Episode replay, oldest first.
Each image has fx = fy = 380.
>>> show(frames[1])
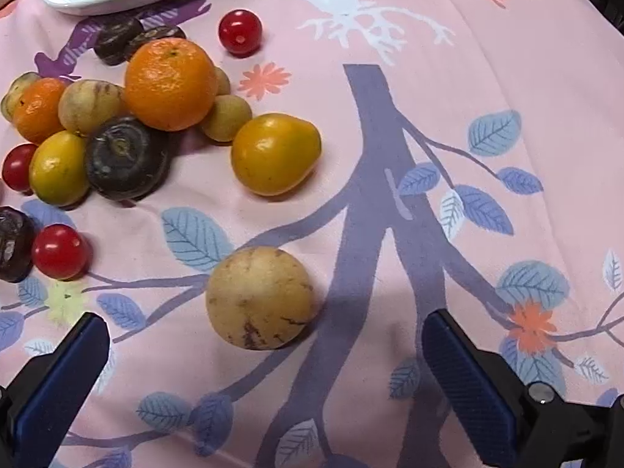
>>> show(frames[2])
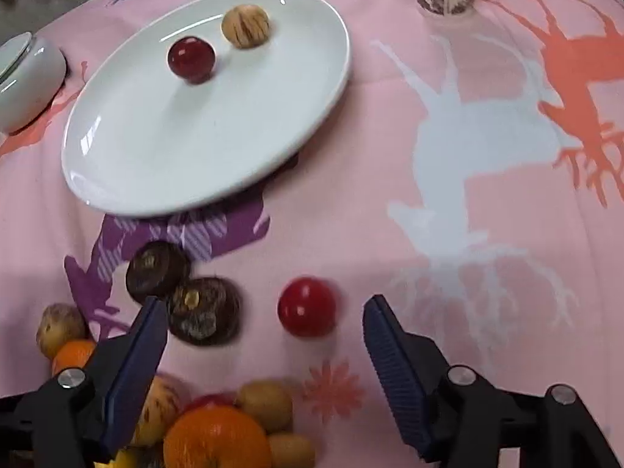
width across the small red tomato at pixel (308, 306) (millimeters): 31
